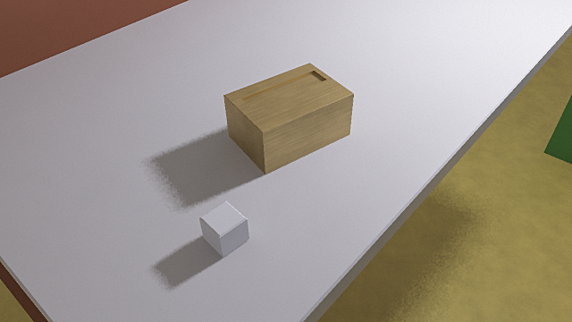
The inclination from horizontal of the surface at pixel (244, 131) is 90°.
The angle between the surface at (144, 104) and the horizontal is 0°.
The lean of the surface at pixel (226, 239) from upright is 1°.
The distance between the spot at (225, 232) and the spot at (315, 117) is 6.1 inches.
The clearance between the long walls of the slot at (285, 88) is 0.9 inches.
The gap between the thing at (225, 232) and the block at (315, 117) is 2.7 inches.
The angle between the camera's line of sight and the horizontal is 42°.
